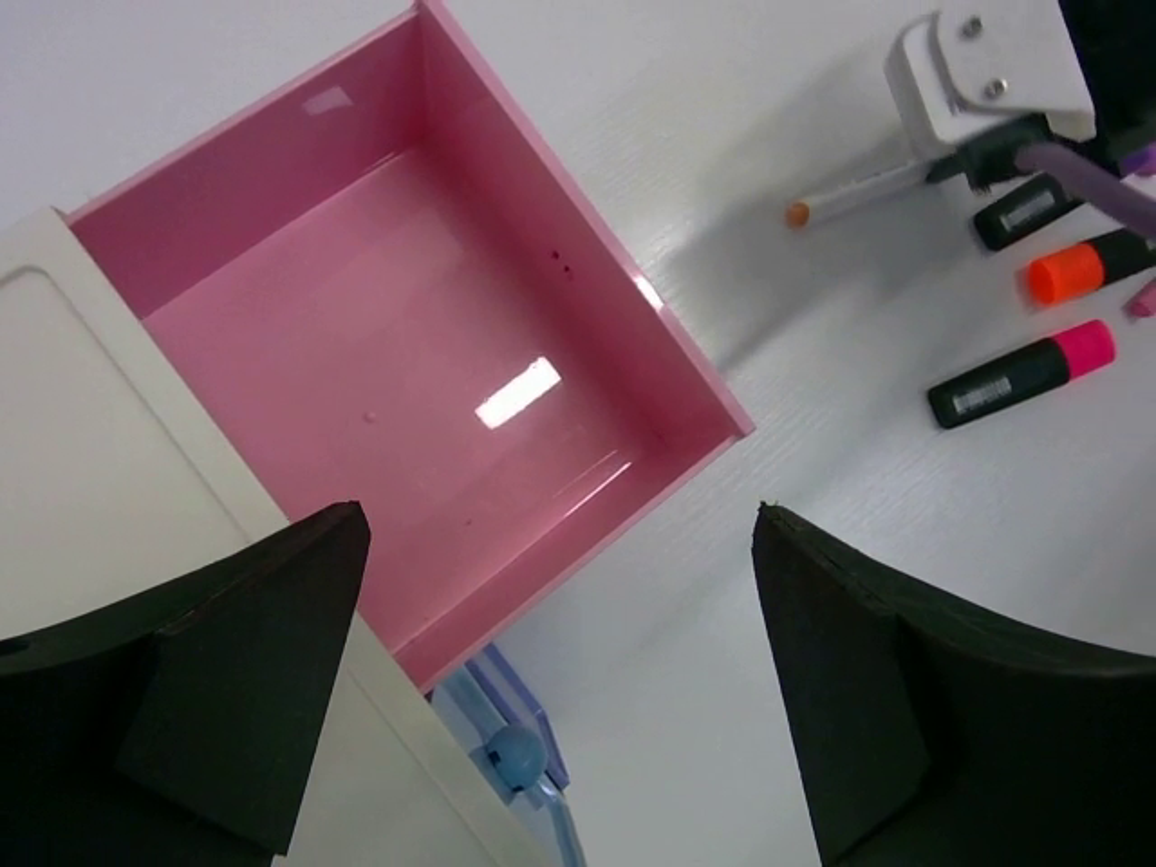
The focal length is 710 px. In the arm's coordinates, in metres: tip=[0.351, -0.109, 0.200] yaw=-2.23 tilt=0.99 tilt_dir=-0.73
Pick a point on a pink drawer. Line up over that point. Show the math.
Pink drawer: at (371, 270)
Spot straight below the gripper: (534, 520)
Offset right in the image: about -0.057 m
Offset up in the image: about 0.087 m
Image right, in the arm's axes = (cos(yaw), sin(yaw)) = (cos(-2.23), sin(-2.23)) = (-0.612, -0.790)
Image up, in the arm's axes = (-sin(yaw), cos(yaw)) = (0.790, -0.612)
Move = offset right * image right + offset up * image up = -0.057 * (-0.612, -0.790) + 0.087 * (0.790, -0.612) = (0.104, -0.008) m
New position = tip + move = (0.351, -0.109) + (0.104, -0.008) = (0.455, -0.117) m
Length of the move = sqrt(0.104^2 + (-0.008)^2) = 0.104 m
Lined up already (within 0.02 m)? 0.104 >= 0.02, so no
